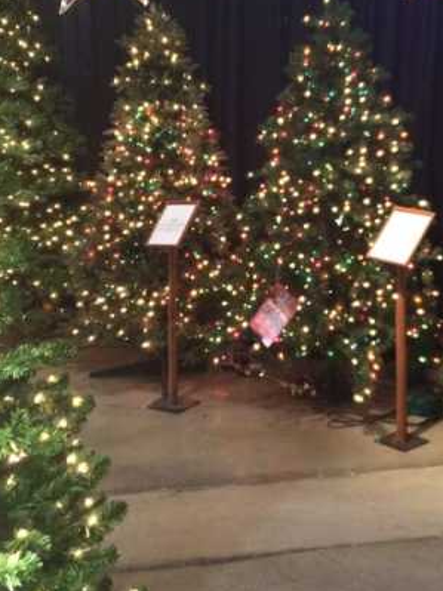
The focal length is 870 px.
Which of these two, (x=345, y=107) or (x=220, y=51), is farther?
(x=220, y=51)

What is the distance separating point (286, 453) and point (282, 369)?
1.20m

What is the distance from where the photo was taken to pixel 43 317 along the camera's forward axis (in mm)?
6338

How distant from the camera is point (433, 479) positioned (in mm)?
4009

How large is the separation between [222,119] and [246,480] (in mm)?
3222

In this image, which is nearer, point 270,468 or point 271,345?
point 270,468

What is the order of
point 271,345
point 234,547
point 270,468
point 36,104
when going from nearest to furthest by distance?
point 234,547 → point 270,468 → point 271,345 → point 36,104

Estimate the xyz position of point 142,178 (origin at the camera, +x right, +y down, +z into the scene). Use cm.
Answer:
(-48, -72, 534)

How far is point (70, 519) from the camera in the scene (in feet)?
6.92

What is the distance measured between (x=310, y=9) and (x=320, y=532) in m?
3.79

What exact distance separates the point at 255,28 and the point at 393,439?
3.28 meters

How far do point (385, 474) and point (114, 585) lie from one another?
1.48 meters

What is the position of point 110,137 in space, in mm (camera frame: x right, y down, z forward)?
(-907, -1297, 7109)

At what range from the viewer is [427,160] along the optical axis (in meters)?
5.51

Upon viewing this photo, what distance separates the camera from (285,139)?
15.9ft

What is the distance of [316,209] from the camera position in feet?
15.5

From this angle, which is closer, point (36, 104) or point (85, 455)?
point (85, 455)

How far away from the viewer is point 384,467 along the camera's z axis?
4.18 metres

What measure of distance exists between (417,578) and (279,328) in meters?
1.72

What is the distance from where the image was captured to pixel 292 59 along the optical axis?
4859mm

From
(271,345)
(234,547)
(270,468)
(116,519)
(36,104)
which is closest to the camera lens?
(116,519)

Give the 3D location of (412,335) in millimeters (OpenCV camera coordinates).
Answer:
(1033, 216, 4681)

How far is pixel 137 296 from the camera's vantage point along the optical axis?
5.38 m
